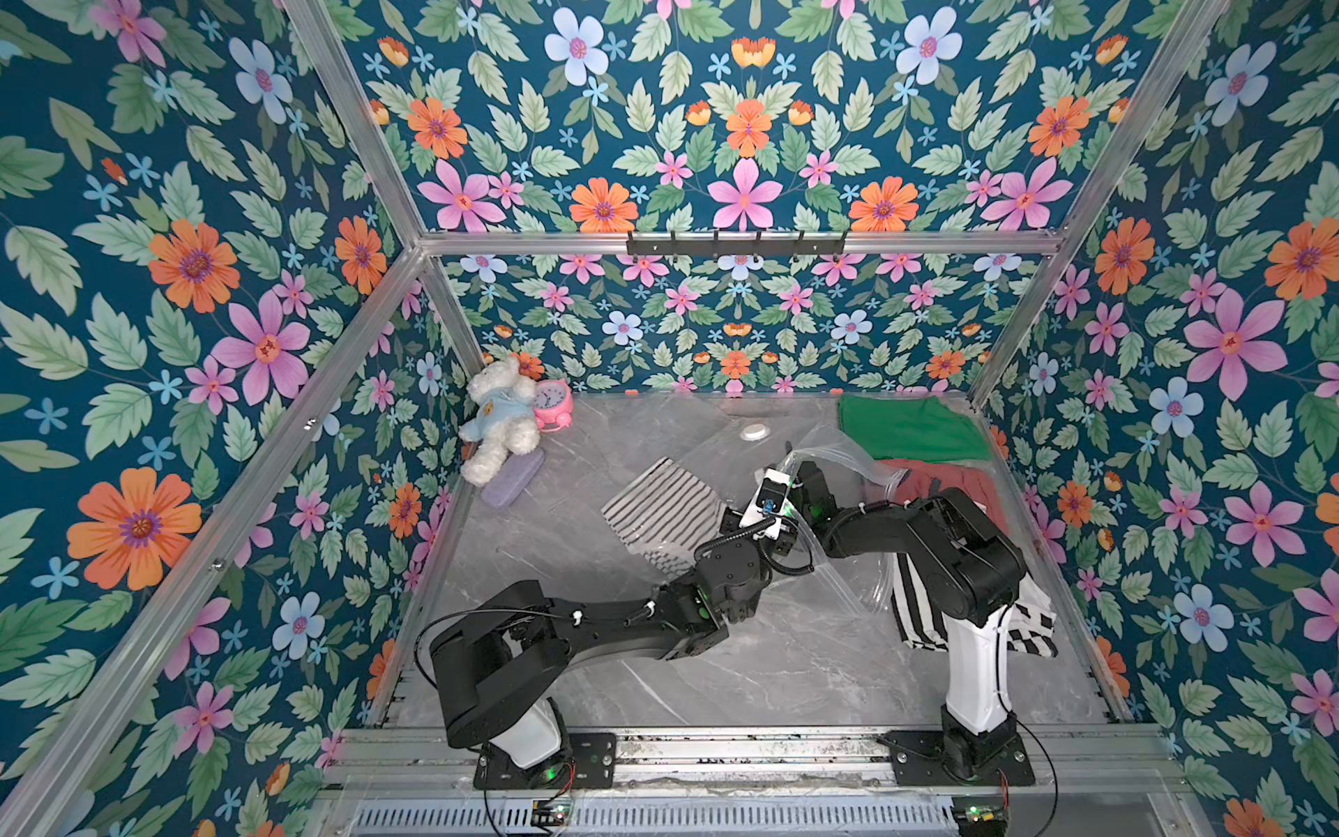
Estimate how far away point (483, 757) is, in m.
0.750
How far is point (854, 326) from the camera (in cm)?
112.3
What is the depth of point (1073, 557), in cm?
97.0
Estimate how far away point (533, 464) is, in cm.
106.7
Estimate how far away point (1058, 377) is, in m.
0.999
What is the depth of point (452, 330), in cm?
107.6
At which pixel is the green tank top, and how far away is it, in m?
(895, 428), 1.158 m
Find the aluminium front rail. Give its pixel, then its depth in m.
(429, 759), 0.767 m
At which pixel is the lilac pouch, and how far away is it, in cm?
(516, 471), 104.5 cm
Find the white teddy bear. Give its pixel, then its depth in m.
(503, 420), 1.078 m
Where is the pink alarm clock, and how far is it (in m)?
(554, 400), 1.188 m
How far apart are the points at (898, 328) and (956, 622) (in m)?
0.741
